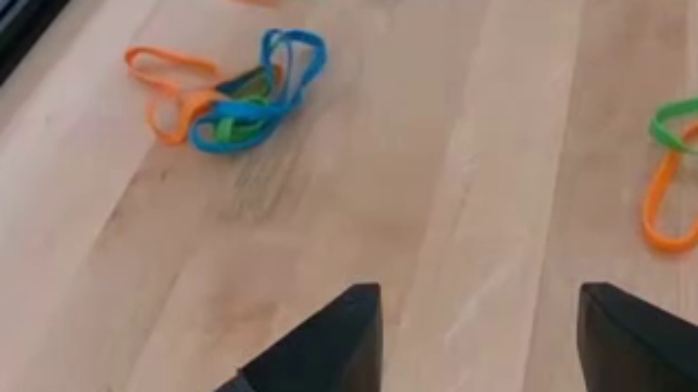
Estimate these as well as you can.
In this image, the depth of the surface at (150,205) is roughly 31.8 cm.
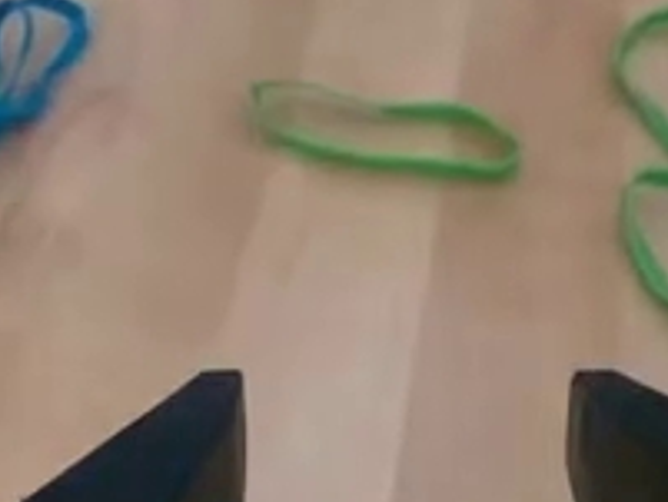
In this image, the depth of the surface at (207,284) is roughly 27.0 cm.
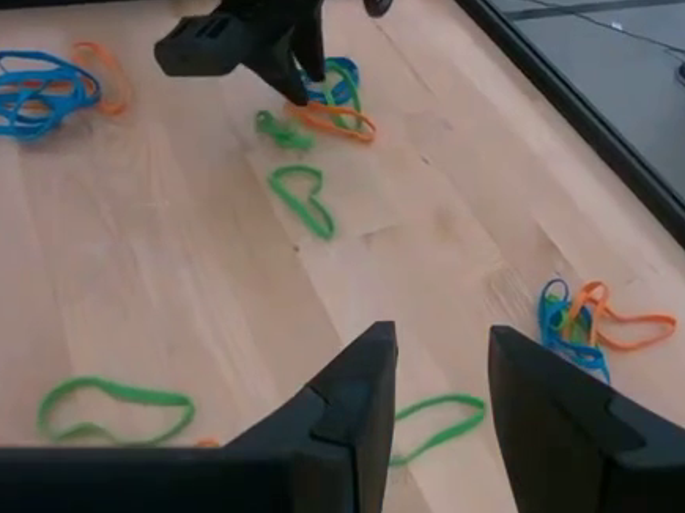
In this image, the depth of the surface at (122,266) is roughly 32.5 cm.
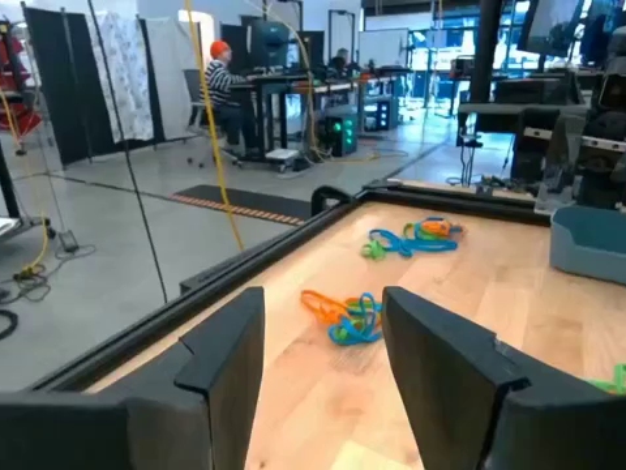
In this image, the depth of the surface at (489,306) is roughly 46.2 cm.
